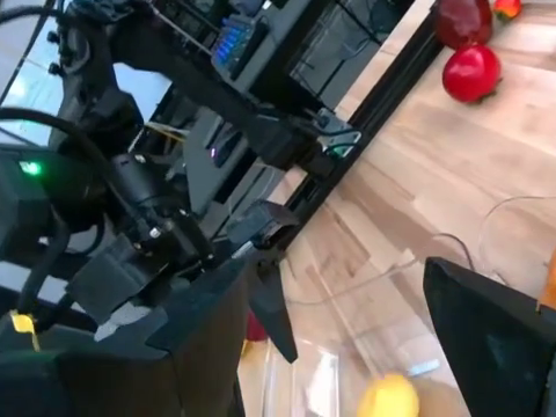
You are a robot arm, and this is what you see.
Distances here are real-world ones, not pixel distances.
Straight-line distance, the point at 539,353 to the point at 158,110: 309 centimetres.
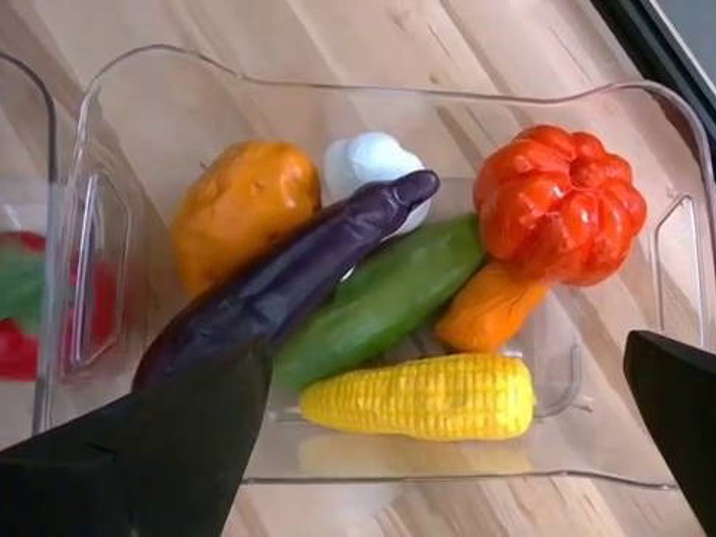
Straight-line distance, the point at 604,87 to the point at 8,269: 35 centimetres.
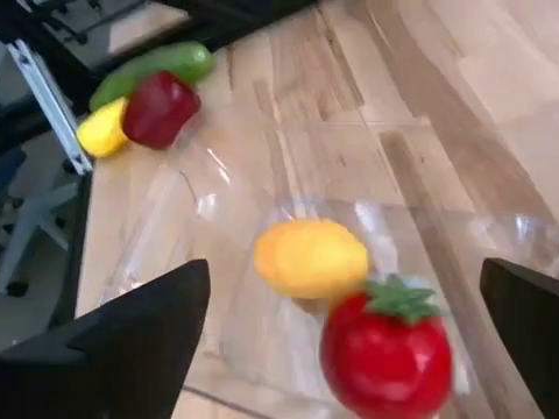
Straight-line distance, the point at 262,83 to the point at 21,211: 173 centimetres.
